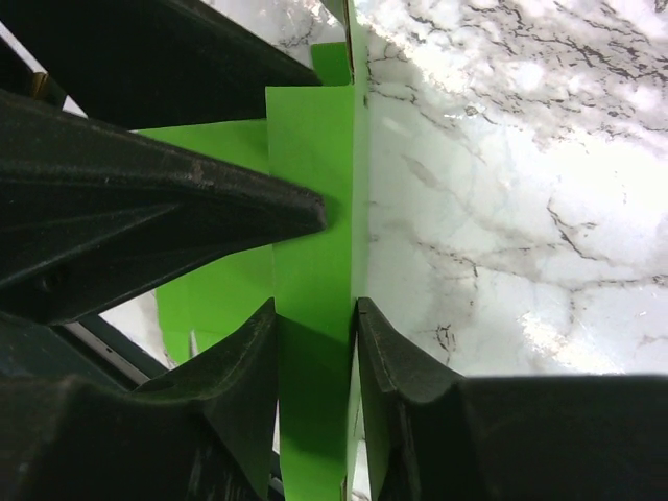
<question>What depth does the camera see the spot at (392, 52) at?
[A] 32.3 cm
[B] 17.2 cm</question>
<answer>[B] 17.2 cm</answer>
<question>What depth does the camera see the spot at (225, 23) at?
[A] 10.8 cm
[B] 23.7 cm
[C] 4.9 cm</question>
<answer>[A] 10.8 cm</answer>
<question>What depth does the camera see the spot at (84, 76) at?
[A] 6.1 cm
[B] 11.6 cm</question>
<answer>[B] 11.6 cm</answer>
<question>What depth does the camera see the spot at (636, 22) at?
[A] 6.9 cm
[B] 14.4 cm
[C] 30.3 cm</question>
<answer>[B] 14.4 cm</answer>
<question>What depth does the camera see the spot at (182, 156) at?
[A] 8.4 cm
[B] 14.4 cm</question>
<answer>[A] 8.4 cm</answer>
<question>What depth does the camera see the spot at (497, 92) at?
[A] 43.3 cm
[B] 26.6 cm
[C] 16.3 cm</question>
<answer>[C] 16.3 cm</answer>
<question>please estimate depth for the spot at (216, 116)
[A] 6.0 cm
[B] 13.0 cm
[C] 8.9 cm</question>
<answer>[B] 13.0 cm</answer>
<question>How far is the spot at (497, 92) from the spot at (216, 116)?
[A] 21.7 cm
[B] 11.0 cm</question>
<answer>[B] 11.0 cm</answer>
